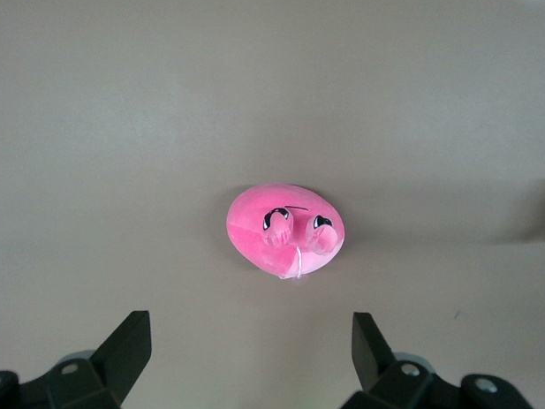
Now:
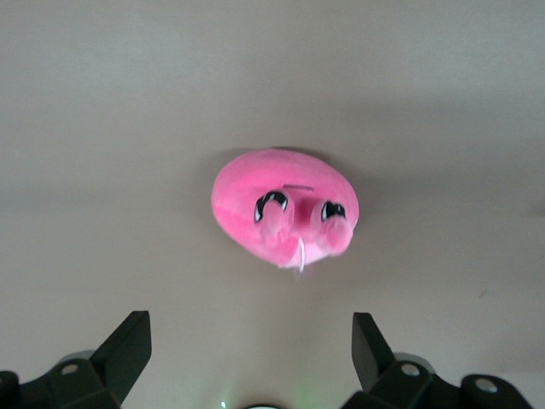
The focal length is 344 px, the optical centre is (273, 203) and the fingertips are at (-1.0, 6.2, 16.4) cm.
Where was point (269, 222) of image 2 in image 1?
[275, 226]
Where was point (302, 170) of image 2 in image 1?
[299, 196]
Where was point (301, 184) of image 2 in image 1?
[298, 205]
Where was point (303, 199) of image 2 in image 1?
[300, 215]
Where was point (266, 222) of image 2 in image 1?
[272, 227]
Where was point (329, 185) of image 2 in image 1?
[320, 207]
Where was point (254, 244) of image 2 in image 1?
[261, 255]
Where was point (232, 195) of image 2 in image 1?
[245, 215]
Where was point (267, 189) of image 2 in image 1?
[272, 208]
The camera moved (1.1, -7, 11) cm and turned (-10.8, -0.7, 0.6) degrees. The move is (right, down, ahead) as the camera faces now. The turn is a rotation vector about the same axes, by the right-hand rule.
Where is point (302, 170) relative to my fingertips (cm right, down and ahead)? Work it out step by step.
Same point in image 1: (299, 196)
Lens distortion: small
Corrected for the turn = (299, 196) rotated by (10.8, 0.7, -0.6) degrees = (303, 130)
Shift in y = 130 − 170 = -40 px
Pixels from centre = 130 − 203 = -73 px
Depth = (focal length × move down − pixels from centre × move ahead) ÷ shift = (344 × (-7) − (-73) × 11) ÷ (-40) = (-2408 − (-803)) ÷ (-40) = -1605 ÷ (-40) = 40.1 cm
Right of the camera = (x − centre x) × depth ÷ focal length = (302 − 273) × 40.1 ÷ 344 = 3.4 cm
Down from the camera = (y − centre y) × depth ÷ focal length = (170 − 203) × 40.1 ÷ 344 = -3.8 cm
Offset = (right, down, depth) − fingertips = (3.4, -3.8, 40.1) − (-1.0, 6.2, 16.4) = (4.4, -10.0, 23.7) cm
Between the fingers? no
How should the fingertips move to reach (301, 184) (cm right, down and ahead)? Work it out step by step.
Same point in image 1: (298, 205)
Lens distortion: small
Corrected for the turn = (298, 205) rotated by (10.8, 0.7, -0.6) degrees = (302, 139)
Shift in y = 139 − 184 = -45 px
Pixels from centre = 139 − 203 = -64 px
Depth = (focal length × move down − pixels from centre × move ahead) ÷ shift = (344 × (-7) − (-64) × 11) ÷ (-45) = (-2408 − (-704)) ÷ (-45) = -1704 ÷ (-45) = 37.9 cm
Right of the camera = (x − centre x) × depth ÷ focal length = (301 − 273) × 37.9 ÷ 344 = 3.1 cm
Down from the camera = (y − centre y) × depth ÷ focal length = (184 − 203) × 37.9 ÷ 344 = -2.1 cm
Offset = (right, down, depth) − fingertips = (3.1, -2.1, 37.9) − (-1.0, 6.2, 16.4) = (4.1, -8.3, 21.5) cm
Between the fingers? no
